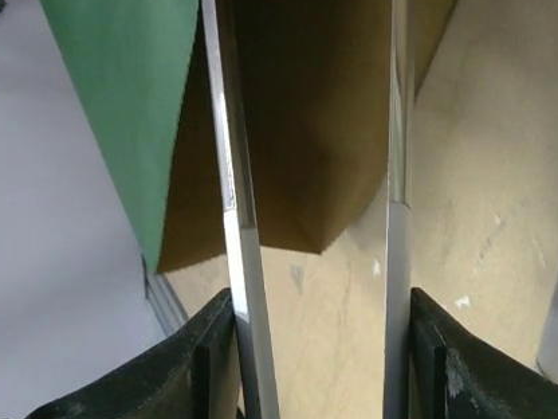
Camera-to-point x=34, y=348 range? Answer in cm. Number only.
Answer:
71.3
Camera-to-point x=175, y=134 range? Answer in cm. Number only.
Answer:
17.4
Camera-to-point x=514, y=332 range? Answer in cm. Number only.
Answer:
17.8
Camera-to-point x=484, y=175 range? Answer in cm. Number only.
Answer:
18.1
